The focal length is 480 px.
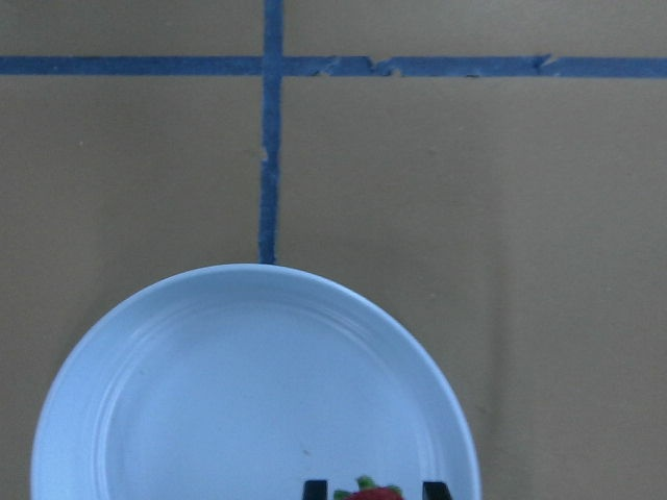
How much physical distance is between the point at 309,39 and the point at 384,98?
48 millimetres

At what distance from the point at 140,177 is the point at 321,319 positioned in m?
0.117

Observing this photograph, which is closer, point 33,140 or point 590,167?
point 590,167

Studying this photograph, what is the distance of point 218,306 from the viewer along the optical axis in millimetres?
231

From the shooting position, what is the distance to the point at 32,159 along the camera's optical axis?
0.817 feet

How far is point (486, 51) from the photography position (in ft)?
0.760

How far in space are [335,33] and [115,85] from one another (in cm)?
11.4

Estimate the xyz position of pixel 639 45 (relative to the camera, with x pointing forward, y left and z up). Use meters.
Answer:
(0.226, -0.144, 0.096)

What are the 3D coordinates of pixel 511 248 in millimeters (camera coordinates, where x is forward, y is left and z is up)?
(231, -85, 0)

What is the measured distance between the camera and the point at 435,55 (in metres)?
0.233

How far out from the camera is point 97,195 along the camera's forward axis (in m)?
0.247

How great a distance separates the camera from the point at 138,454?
0.791 feet

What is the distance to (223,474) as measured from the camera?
0.783ft

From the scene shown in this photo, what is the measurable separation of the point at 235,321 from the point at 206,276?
3.0 centimetres

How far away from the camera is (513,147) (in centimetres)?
23.1

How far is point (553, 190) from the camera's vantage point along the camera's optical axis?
230mm

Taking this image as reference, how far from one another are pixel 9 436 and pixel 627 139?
13.57 inches

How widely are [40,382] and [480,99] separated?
10.46 inches

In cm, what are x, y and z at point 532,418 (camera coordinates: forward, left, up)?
(23.1, -9.4, -8.1)
